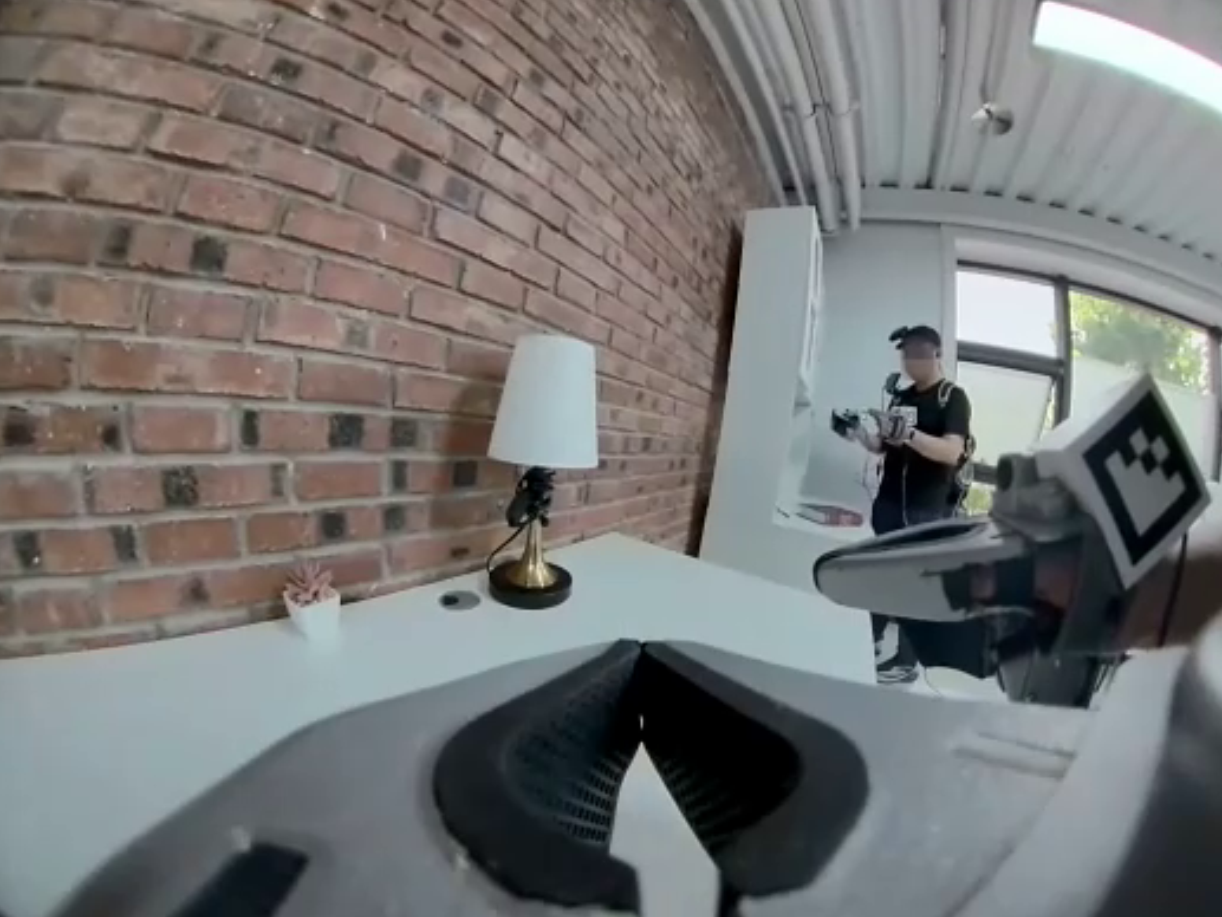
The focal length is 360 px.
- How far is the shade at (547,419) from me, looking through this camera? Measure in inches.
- ~17.8 inches
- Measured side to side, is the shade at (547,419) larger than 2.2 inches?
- yes
